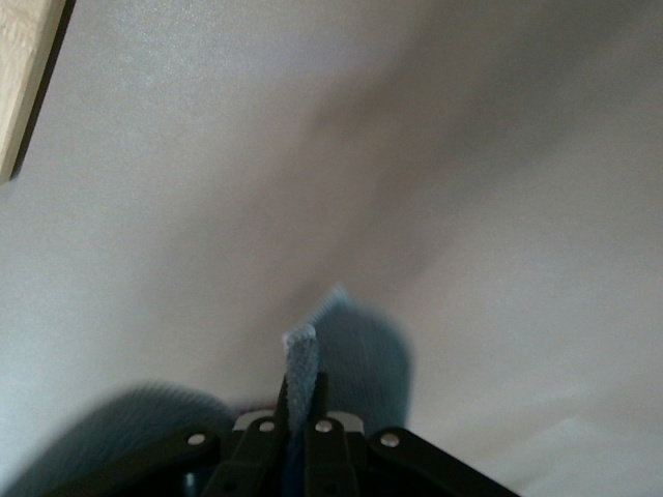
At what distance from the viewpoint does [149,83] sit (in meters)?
0.210

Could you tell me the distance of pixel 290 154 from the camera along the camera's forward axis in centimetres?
23.5

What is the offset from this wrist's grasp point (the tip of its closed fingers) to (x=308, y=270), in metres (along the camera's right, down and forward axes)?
(-0.008, -0.045, 0.127)

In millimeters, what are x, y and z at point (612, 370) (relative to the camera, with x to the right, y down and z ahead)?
(256, 110, 364)

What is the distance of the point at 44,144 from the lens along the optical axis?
230mm

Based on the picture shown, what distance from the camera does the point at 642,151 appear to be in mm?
236

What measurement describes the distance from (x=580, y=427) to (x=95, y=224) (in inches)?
19.68

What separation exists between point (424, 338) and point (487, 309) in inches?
2.24

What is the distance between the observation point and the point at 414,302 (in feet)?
1.020

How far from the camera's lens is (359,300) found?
309 mm

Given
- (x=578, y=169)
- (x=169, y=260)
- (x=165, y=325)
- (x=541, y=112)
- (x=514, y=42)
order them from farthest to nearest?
(x=165, y=325), (x=169, y=260), (x=578, y=169), (x=541, y=112), (x=514, y=42)

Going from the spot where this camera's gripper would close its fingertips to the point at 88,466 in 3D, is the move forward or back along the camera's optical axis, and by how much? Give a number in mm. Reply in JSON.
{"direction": "back", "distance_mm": 39}

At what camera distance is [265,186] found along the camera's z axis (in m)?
0.248

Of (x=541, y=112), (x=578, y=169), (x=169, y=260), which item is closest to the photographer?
(x=541, y=112)

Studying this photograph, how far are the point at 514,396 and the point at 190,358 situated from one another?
310 millimetres

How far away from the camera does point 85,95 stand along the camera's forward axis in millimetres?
213

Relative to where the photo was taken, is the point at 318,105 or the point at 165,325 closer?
the point at 318,105

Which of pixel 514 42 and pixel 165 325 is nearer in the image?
pixel 514 42

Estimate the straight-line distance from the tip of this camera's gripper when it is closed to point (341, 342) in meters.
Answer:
0.026

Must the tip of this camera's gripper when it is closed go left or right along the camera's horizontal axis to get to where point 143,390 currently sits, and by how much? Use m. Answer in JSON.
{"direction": "left", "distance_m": 0.058}

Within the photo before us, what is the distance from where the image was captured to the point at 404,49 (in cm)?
20.1

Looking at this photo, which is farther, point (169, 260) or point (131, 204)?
point (169, 260)

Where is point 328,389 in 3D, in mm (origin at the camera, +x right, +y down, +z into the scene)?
(-2, 51, 147)

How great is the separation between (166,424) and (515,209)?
0.759 feet

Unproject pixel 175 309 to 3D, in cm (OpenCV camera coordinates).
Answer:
(-12.4, 4.6, 31.3)

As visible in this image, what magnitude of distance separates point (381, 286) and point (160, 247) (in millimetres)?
160

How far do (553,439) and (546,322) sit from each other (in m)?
0.207
